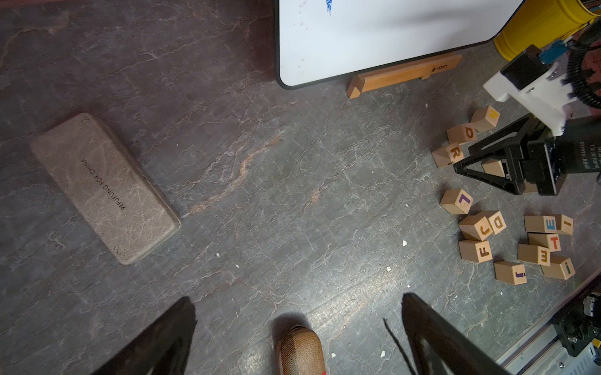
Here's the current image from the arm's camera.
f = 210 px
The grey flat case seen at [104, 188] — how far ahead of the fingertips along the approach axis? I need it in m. ~0.143 metres.
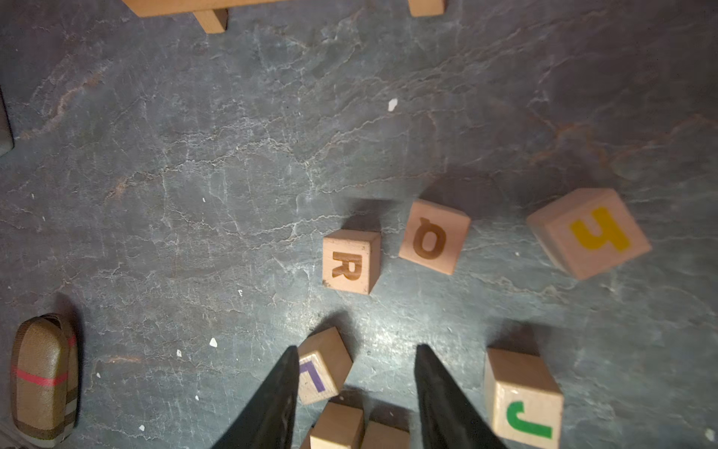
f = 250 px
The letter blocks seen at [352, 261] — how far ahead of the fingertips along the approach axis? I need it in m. ~0.059 metres.
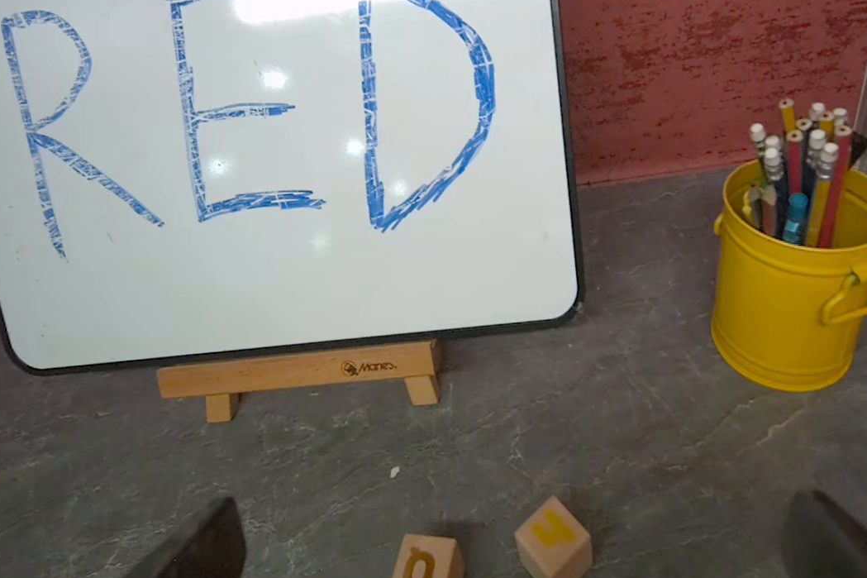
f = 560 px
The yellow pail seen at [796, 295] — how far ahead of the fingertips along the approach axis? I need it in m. ~0.210 metres.
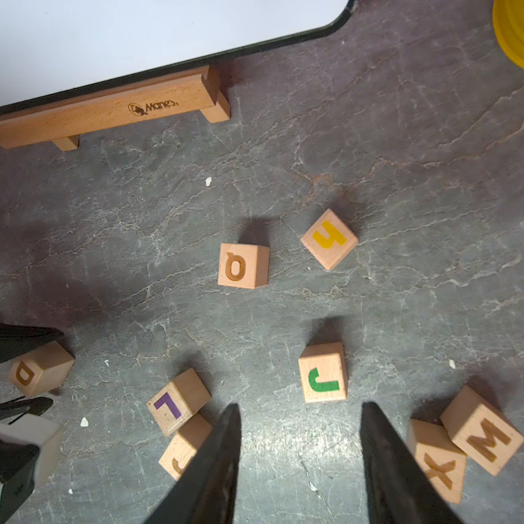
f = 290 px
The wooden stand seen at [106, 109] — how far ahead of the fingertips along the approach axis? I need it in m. ~0.167 metres.
